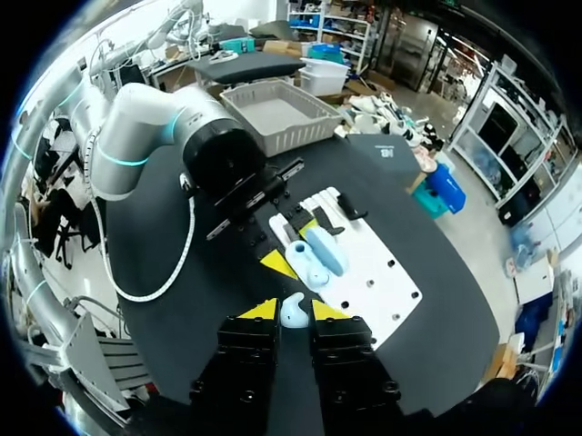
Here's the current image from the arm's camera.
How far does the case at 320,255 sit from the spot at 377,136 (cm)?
77.8 cm.
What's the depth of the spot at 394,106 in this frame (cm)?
91.7 cm.
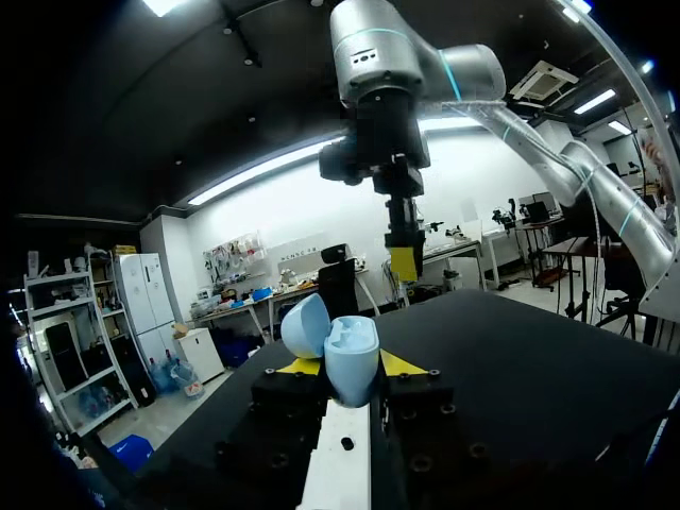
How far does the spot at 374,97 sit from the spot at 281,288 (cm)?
305.8 cm.
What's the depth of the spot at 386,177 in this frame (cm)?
17.4 cm.
